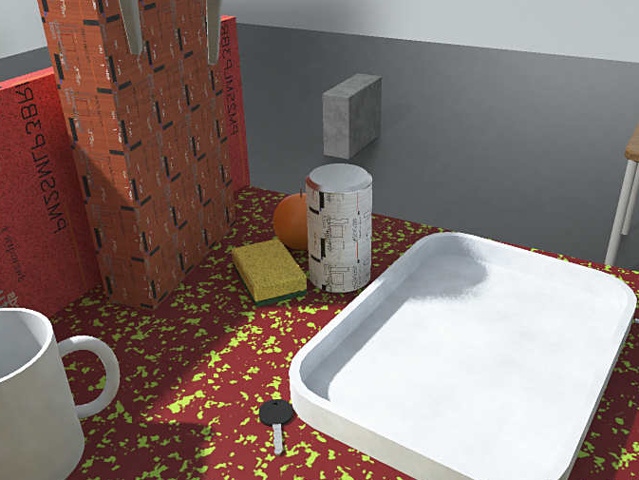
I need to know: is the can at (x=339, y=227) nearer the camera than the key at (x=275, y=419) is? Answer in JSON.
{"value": false}
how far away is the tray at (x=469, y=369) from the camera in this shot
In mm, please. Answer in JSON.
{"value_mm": 555}
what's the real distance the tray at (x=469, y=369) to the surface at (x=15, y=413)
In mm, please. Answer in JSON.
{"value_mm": 355}
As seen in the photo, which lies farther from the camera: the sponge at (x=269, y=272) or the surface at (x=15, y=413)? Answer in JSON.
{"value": "sponge at (x=269, y=272)"}
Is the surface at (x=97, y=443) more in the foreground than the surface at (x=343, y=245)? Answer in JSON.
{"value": true}
